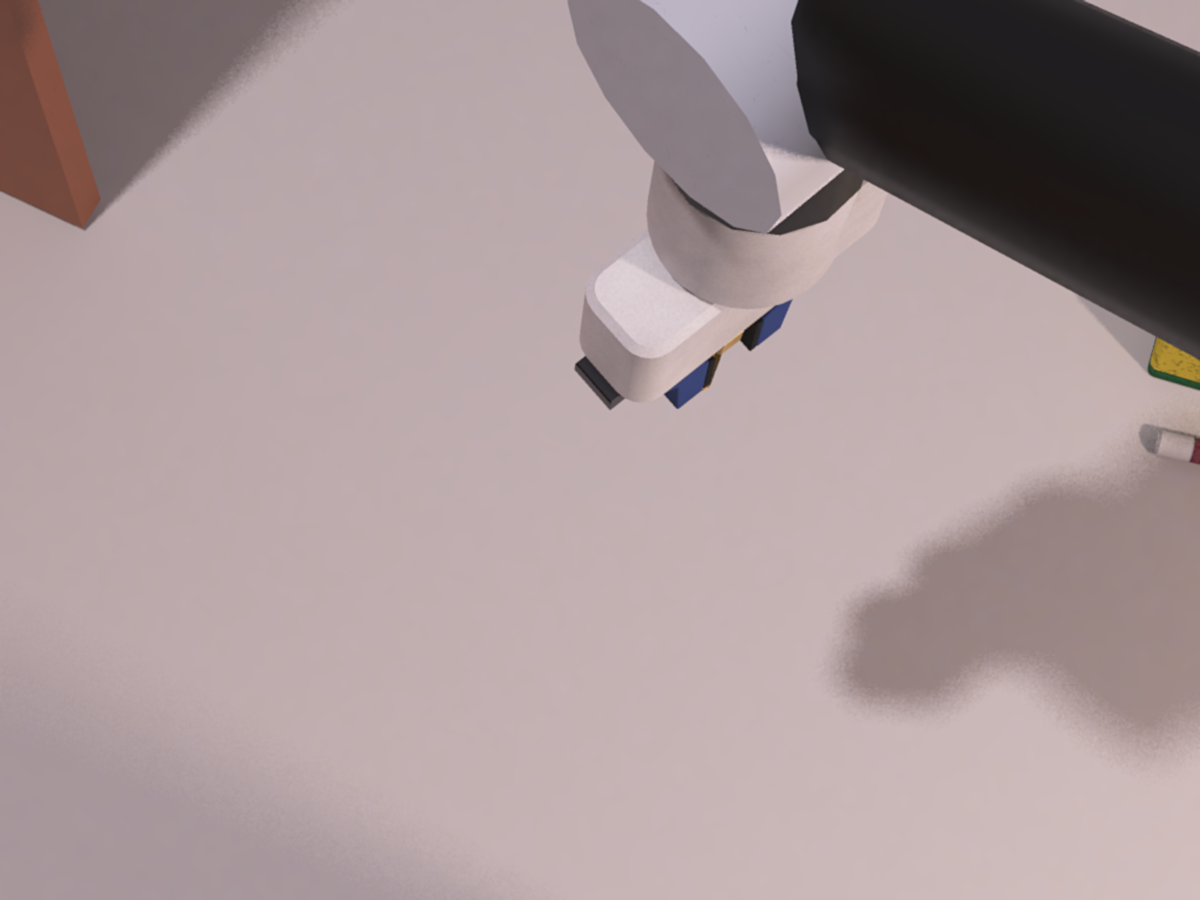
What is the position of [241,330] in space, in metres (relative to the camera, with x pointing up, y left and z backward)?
(0.045, 0.136, -1.232)

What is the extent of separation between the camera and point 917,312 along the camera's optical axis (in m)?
1.236

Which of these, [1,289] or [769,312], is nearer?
[769,312]

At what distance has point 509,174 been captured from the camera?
4.121 ft

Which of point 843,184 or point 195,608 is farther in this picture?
point 195,608

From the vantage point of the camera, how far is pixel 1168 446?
1208 mm

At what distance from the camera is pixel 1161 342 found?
3.935 feet

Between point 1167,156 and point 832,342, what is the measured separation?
0.644 m

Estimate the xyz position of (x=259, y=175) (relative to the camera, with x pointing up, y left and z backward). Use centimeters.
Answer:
(10.6, 13.2, -125.5)

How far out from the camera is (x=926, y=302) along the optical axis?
4.061 ft

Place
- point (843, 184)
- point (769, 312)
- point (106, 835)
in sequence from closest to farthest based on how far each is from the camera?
1. point (843, 184)
2. point (769, 312)
3. point (106, 835)

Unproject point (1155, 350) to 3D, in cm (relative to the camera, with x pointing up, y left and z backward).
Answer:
(3.7, -20.8, -121.0)

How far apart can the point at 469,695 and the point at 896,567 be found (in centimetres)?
16.5

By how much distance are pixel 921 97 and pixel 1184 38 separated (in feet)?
2.218

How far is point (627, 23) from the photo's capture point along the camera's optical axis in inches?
26.58

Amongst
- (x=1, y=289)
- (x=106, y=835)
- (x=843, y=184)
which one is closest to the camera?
(x=843, y=184)

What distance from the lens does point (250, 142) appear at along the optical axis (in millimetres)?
1260

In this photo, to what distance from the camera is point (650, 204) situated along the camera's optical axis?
2.626ft

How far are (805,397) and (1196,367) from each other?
5.75 inches

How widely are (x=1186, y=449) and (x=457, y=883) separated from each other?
315 millimetres

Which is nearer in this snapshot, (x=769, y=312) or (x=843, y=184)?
(x=843, y=184)

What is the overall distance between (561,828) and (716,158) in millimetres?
517

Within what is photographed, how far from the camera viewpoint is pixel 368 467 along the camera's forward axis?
1.212 meters
